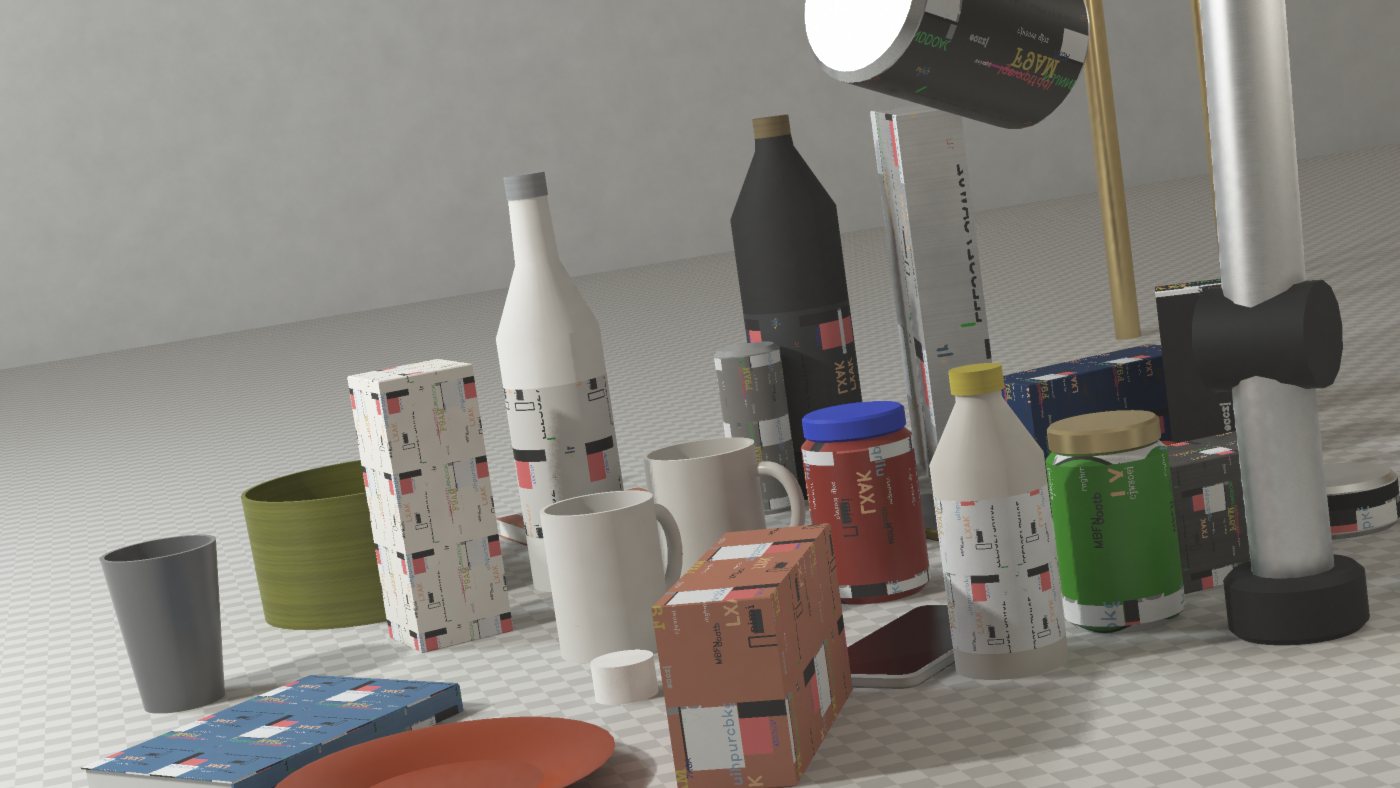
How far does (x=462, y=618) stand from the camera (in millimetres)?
1603

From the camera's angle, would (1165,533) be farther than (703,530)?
No

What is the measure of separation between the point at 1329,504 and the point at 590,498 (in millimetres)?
480

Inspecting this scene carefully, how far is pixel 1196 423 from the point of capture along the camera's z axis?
1.69m

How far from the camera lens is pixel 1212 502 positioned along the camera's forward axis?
4.796 feet

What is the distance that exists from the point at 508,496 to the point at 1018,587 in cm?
91.1

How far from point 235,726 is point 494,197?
3111 millimetres

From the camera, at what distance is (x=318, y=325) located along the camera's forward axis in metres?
4.23

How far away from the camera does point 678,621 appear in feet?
3.90

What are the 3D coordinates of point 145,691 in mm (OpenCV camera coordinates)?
(-357, 191, 1530)

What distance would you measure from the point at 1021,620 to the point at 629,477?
0.88m

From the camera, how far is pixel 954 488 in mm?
1322

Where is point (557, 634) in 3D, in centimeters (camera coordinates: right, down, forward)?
(-9.5, 16.1, 159.2)

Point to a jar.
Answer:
(1114, 522)

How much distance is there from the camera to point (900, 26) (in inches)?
38.72

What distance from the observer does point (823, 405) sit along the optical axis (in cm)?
193.0

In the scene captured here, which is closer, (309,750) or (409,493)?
(309,750)

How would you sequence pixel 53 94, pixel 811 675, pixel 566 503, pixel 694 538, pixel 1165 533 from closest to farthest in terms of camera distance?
1. pixel 811 675
2. pixel 1165 533
3. pixel 566 503
4. pixel 694 538
5. pixel 53 94

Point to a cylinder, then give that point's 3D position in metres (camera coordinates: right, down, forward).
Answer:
[624,677], at (-0.044, 0.166, 1.389)
